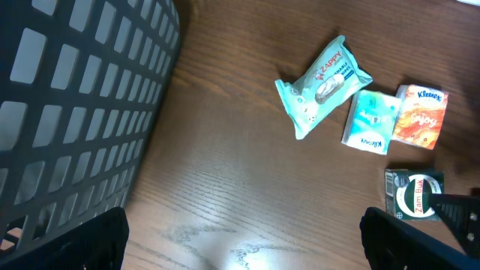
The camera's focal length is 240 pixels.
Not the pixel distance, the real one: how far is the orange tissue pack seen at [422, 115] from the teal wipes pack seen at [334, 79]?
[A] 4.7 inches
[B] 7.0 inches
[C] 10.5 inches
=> A
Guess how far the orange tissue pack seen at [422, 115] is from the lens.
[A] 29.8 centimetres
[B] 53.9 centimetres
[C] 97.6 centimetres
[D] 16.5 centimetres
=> A
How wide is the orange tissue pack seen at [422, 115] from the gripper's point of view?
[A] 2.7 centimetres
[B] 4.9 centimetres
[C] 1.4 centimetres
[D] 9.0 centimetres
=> B
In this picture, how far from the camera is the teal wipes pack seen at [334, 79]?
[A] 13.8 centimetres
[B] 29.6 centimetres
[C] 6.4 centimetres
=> B
